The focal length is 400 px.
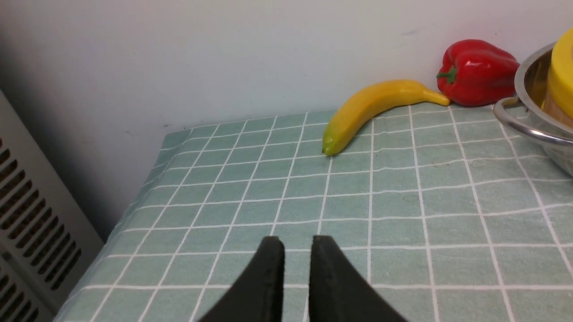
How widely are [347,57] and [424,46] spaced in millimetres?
100

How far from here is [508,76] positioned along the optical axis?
0.477 m

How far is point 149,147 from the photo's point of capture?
691 millimetres

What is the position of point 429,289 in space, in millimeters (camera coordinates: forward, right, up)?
(303, 105, -92)

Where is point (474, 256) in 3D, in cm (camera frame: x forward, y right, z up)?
(31.9, 14.6, -7.1)

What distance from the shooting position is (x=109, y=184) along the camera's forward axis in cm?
75.5

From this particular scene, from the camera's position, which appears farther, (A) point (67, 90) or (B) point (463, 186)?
(A) point (67, 90)

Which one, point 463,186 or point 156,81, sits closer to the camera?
point 463,186

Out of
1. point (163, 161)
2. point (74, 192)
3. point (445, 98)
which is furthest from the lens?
point (74, 192)

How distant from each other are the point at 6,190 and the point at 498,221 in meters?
0.540

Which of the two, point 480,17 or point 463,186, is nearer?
point 463,186

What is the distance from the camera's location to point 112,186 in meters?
0.758

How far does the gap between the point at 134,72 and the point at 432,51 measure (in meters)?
0.429

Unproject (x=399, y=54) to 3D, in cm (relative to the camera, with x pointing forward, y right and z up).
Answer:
(54.2, 15.0, 15.0)

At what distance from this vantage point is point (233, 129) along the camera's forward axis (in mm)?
608

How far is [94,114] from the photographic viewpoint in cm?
66.5

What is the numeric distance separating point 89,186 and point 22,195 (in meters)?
0.255

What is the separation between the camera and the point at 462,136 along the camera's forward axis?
459 millimetres

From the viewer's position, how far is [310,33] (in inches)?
21.34

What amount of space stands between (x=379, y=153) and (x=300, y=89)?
179mm

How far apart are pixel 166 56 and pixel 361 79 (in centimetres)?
28.4

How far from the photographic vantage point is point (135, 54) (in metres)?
0.593

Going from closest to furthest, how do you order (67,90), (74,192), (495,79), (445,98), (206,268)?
(206,268)
(495,79)
(445,98)
(67,90)
(74,192)
